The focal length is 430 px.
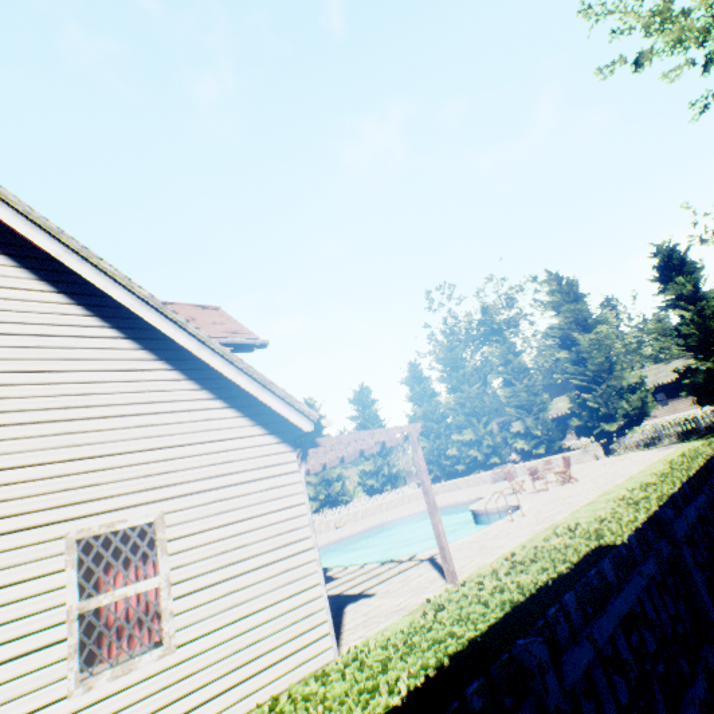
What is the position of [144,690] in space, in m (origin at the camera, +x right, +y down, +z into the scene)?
(-2.30, 3.64, 5.07)

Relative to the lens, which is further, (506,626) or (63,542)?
(506,626)

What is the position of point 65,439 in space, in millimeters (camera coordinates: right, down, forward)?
(-3466, 971, 5425)

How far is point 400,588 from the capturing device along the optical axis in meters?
9.38

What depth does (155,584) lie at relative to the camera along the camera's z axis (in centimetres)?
550

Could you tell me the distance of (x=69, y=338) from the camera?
5.83 meters

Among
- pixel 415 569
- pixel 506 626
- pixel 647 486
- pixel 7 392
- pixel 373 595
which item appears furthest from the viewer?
pixel 647 486

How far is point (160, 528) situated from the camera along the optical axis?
225 inches

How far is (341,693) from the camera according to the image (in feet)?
17.4

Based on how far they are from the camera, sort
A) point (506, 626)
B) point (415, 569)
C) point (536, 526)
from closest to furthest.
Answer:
point (506, 626) < point (415, 569) < point (536, 526)

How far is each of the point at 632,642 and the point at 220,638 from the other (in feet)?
15.8

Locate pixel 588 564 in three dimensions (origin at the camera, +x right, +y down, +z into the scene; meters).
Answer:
(3.96, 3.52, 7.27)

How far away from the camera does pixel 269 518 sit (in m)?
6.62

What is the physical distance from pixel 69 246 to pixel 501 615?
7599 mm

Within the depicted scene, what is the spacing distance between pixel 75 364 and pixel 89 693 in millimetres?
3608

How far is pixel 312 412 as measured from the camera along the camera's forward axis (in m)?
7.17

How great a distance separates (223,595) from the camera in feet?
19.3

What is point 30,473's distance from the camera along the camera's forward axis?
5.12 meters

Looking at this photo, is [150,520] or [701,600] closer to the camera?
[701,600]

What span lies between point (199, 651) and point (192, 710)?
549 mm

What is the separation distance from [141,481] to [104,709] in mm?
2268

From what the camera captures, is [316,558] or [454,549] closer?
[316,558]

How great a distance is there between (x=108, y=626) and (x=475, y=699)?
5.07 meters
